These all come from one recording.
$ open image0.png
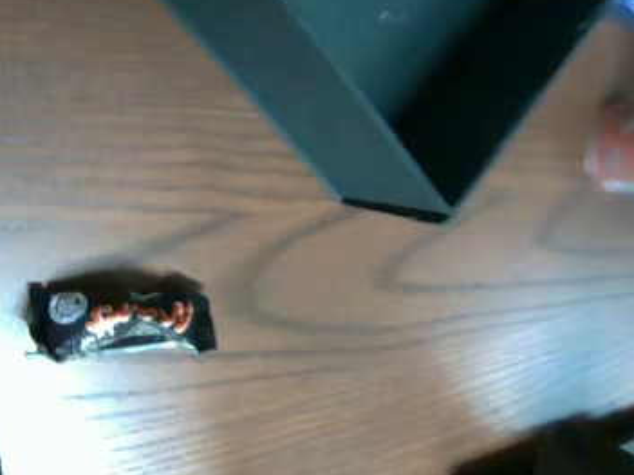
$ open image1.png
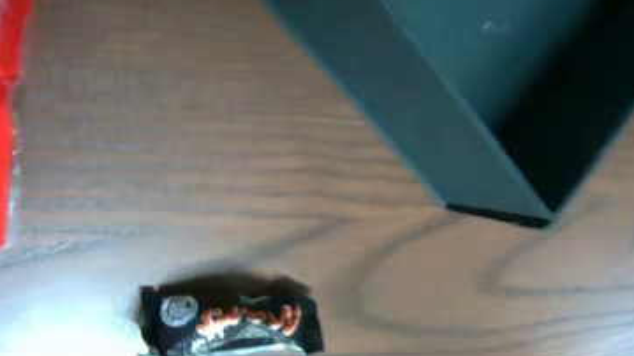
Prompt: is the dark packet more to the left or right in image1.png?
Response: left

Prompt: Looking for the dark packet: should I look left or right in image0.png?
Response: left

